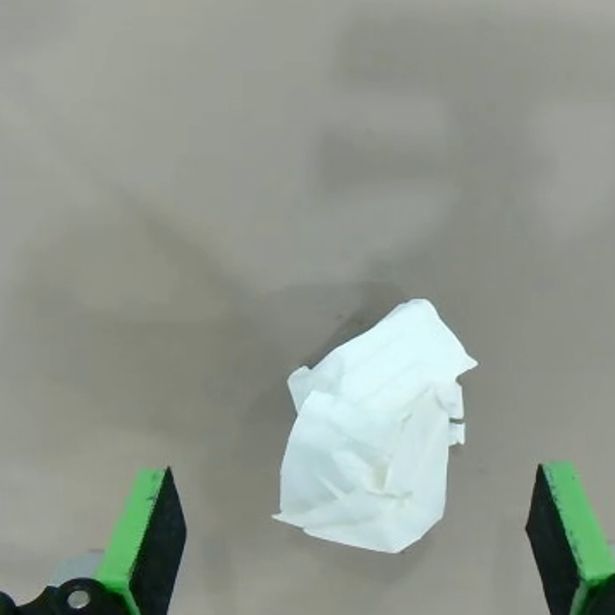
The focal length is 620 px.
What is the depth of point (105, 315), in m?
0.177
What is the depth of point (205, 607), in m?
0.198
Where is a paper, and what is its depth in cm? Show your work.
Position in the image: (378, 406)
Edge pixels: (355, 545), (392, 311)
Span in pixels = √((392 − 355)² + (545 − 311)²) = 237 px
Physical span ≈ 5.9 cm
Depth = focal length × physical span ÷ span in pixels = 620 × 5.9 ÷ 237 = 15.4 cm
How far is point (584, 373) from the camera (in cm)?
16.6
